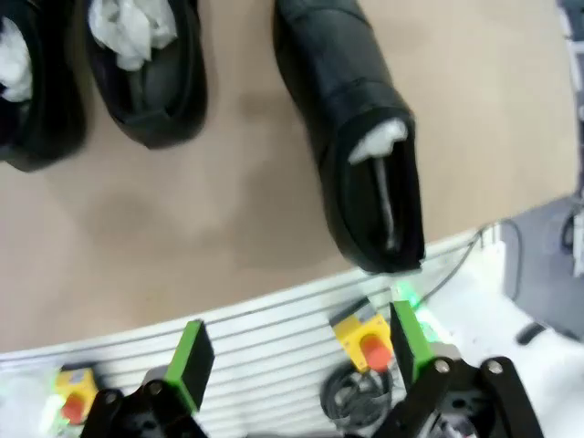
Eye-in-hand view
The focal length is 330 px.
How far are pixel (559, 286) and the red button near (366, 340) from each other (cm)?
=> 212.5 cm
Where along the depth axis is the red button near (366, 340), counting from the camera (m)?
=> 0.447 m
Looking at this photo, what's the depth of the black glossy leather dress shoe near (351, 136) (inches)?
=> 7.8 in
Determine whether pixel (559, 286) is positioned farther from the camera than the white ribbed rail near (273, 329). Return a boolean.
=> true
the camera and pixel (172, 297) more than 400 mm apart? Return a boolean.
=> false
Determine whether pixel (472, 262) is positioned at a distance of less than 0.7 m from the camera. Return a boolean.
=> true
